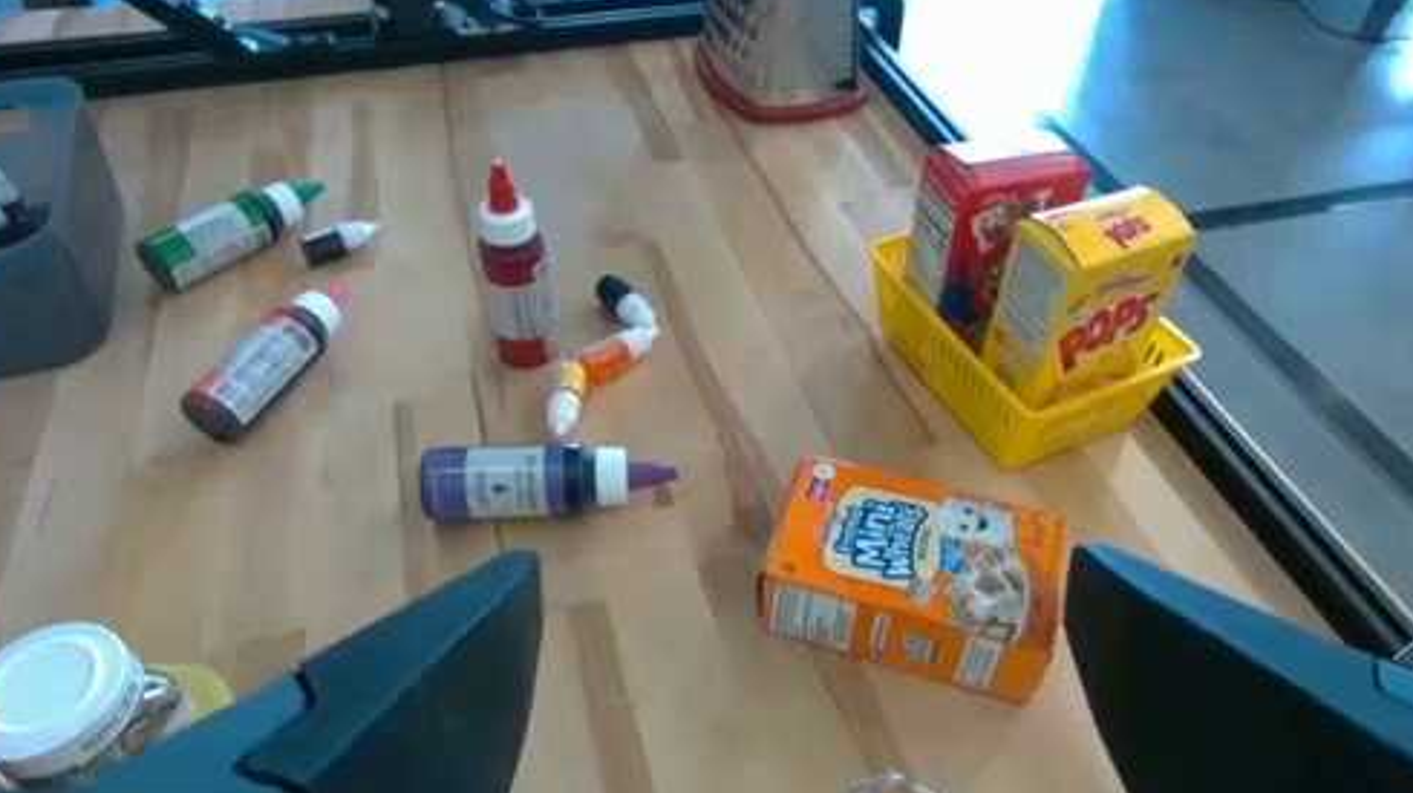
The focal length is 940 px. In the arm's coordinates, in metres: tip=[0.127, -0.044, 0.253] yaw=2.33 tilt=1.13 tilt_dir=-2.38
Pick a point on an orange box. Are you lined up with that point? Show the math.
Orange box: at (912, 572)
Going straight down, the gripper lands: below the picture
Offset right in the picture ≈ 0.060 m
Offset up in the picture ≈ 0.168 m
Picture right, in the arm's axes = (cos(yaw), sin(yaw)) = (cos(2.33), sin(2.33)) = (-0.688, 0.725)
Picture up, in the arm's axes = (-sin(yaw), cos(yaw)) = (-0.725, -0.688)
Move = offset right × picture right + offset up × picture up = 0.060 × (-0.688, 0.725) + 0.168 × (-0.725, -0.688) = (-0.163, -0.072) m
Goal = tip + move = (0.127, -0.044) + (-0.163, -0.072) = (-0.036, -0.116) m
Length of the move = √((-0.163)² + (-0.072)²) = 0.178 m
Lined up (within 0.02 m)? 0.178 ≥ 0.02, so no
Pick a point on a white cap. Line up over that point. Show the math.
White cap: at (47, 699)
Going straight down, the gripper lands: below the picture
Offset right in the picture ≈ -0.213 m
Offset up in the picture ≈ 0.070 m
Picture right, in the arm's axes = (cos(yaw), sin(yaw)) = (cos(2.33), sin(2.33)) = (-0.688, 0.725)
Picture up, in the arm's axes = (-sin(yaw), cos(yaw)) = (-0.725, -0.688)
Move = offset right × picture right + offset up × picture up = -0.213 × (-0.688, 0.725) + 0.070 × (-0.725, -0.688) = (0.096, -0.203) m
Goal = tip + move = (0.127, -0.044) + (0.096, -0.203) = (0.223, -0.247) m
Length of the move = √(0.096² + (-0.203)²) = 0.225 m
Lined up to begin with (within 0.02 m)? 0.225 ≥ 0.02, so no
